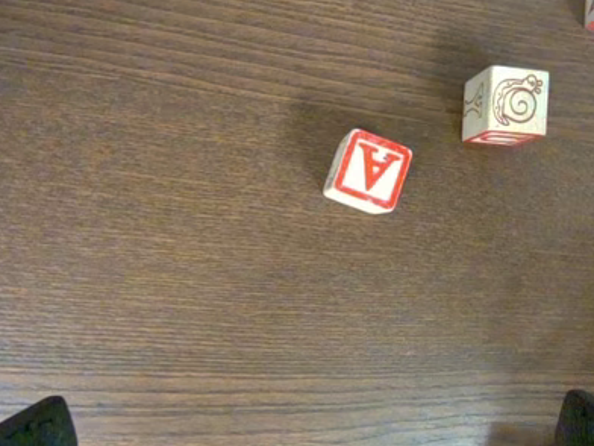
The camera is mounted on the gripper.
How far in the gripper's pointing direction does the snail cube near (506,105) lie beyond the fingertips? A rough figure will do.
167 millimetres

Align with the snail cube near (506,105): left or right?
Right

Along the gripper frame's vertical axis, how far is the red-faced cube near (367,170) from where the gripper points? A rough figure will do.
5 millimetres up

Q: lateral offset of the red-faced cube near (367,170) from the end effector's fingertips. A rough figure will do.
23 millimetres to the right

Tool tip moves 100 millimetres along its heading. Still short of the red-faced cube near (367,170) afterwards? Reply YES or NO.
YES

My hand camera: how far up or down to the snail cube near (506,105) from my aim? A rough figure will do.
30 millimetres up

